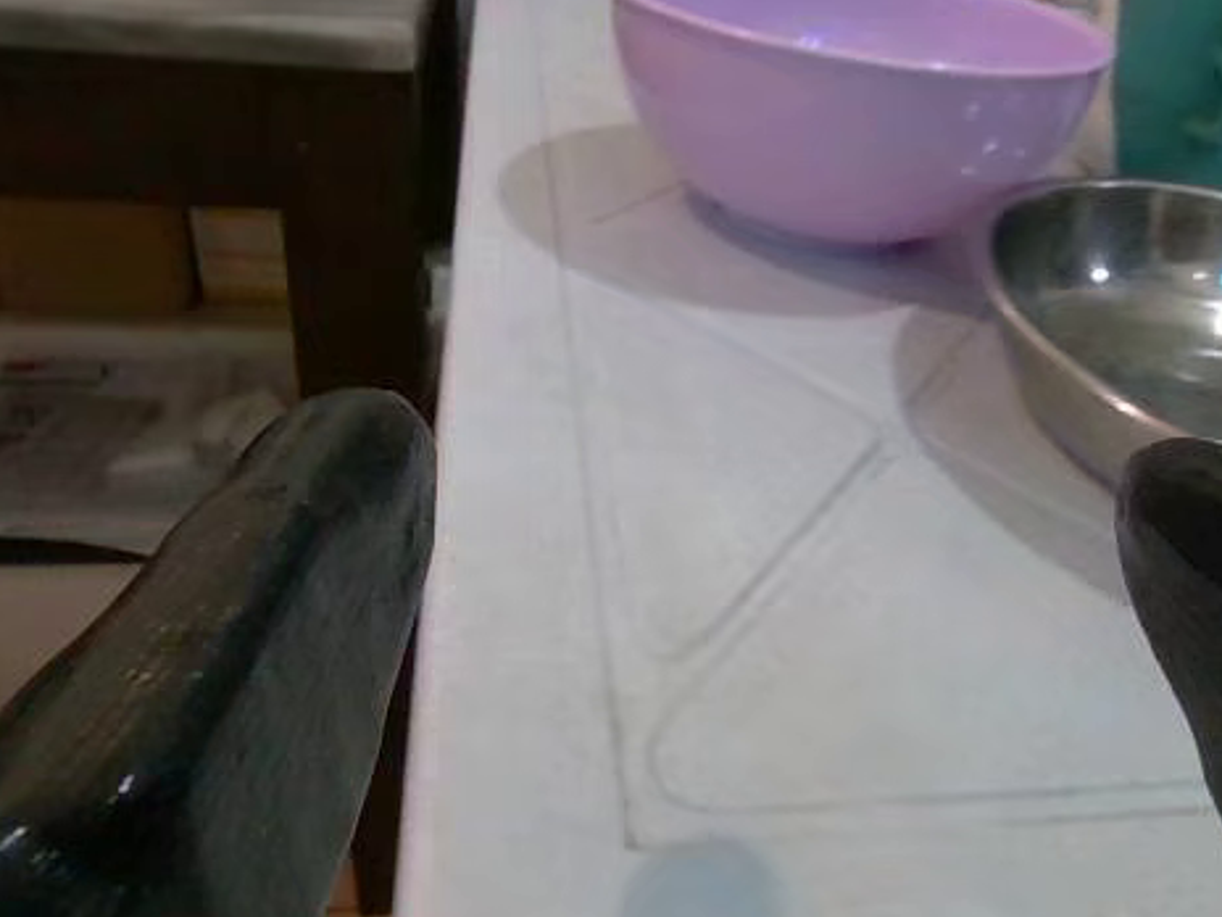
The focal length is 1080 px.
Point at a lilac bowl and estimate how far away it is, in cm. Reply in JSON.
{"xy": [841, 98], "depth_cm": 24.7}
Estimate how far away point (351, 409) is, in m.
0.089
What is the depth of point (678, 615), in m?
0.178
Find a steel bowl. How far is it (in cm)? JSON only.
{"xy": [1168, 309], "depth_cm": 28.7}
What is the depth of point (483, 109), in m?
0.382
